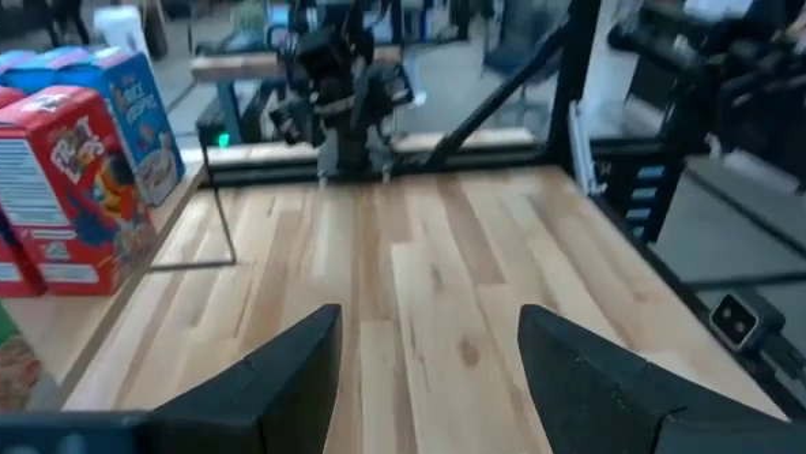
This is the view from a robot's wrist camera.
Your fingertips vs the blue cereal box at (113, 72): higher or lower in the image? lower
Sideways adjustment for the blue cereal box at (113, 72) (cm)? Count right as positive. -24.0
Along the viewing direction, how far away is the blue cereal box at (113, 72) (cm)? 35.3
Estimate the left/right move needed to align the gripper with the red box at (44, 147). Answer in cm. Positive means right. -21.0
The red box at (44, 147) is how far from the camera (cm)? 24.7
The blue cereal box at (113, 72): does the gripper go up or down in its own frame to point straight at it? up
